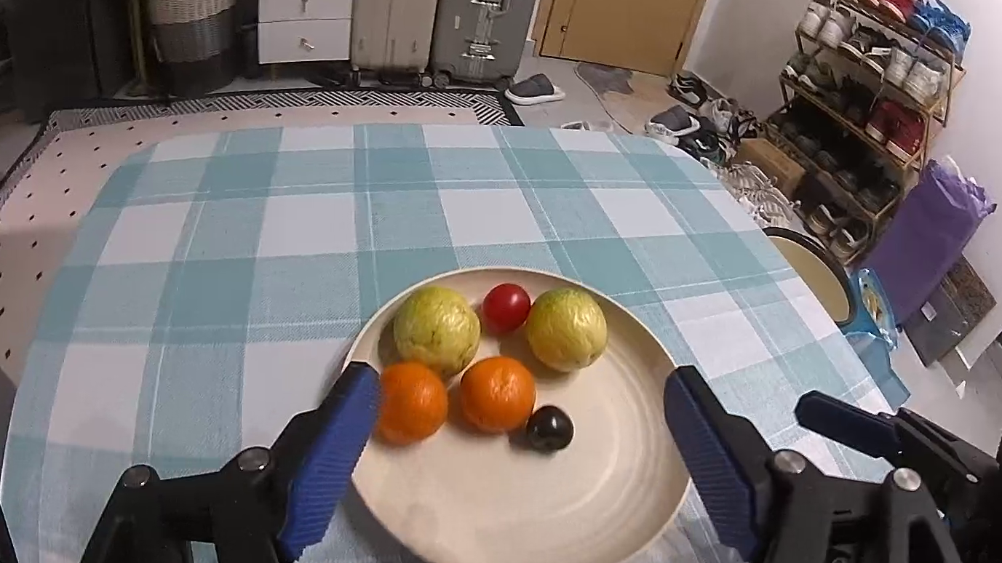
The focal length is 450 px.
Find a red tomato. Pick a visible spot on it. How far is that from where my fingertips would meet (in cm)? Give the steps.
Where the fingertips would meet: at (523, 365), depth ≈ 13.1 cm
Red tomato: at (506, 308), depth ≈ 29.5 cm
Forward = object depth − fingertip depth = 29.5 − 13.1 = 16.4 cm
Right of the fingertips ≈ -1.1 cm
Down from the fingertips ≈ 0.5 cm
Total distance = √(forward² + right² + down²) = √(16.4² + (-1.1)² + 0.5²) = 16.4 cm
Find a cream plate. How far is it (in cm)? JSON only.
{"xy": [606, 520], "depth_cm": 22.0}
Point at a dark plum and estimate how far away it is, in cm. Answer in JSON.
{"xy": [549, 428], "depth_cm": 24.0}
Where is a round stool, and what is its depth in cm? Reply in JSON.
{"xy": [814, 274], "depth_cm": 82.8}
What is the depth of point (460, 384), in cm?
25.0
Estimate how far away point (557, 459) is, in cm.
24.8
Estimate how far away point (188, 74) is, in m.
1.263
